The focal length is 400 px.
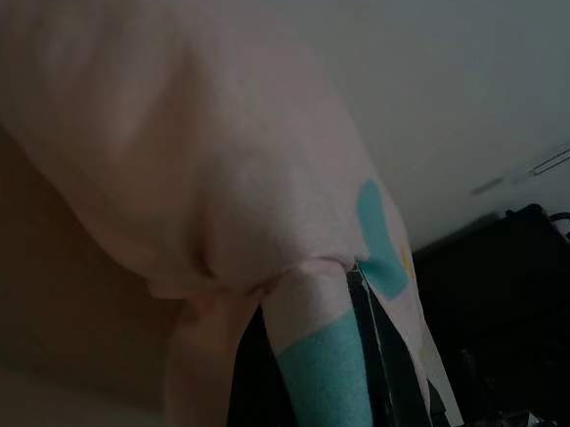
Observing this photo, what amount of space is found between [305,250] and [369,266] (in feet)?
0.104

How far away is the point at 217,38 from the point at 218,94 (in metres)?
0.021

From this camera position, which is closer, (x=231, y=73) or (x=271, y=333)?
(x=271, y=333)

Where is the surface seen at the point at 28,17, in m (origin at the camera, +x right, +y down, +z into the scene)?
(-0.071, -0.055, 0.112)

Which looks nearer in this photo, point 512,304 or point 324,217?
point 324,217

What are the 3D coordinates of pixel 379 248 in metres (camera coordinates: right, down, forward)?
(0.026, 0.010, 0.110)

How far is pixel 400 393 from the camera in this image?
0.064 meters

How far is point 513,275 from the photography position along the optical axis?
938mm

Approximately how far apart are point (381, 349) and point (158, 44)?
0.288ft

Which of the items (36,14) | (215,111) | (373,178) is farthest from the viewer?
(373,178)

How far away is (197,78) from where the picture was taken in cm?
9.4

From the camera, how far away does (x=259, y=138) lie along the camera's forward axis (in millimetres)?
85

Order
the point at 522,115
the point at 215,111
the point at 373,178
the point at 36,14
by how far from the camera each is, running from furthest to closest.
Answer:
the point at 522,115
the point at 373,178
the point at 36,14
the point at 215,111

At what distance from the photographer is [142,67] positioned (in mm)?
99

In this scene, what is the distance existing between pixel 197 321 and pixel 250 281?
0.034 meters

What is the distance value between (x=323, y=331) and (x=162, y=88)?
0.068 m

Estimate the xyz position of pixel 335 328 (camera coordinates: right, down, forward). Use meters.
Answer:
(0.009, 0.019, 0.067)

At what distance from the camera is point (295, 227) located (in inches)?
2.91

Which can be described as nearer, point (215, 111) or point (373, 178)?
point (215, 111)

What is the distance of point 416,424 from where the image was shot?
62 mm

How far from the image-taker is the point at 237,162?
0.082m

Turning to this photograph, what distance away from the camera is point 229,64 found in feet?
0.321
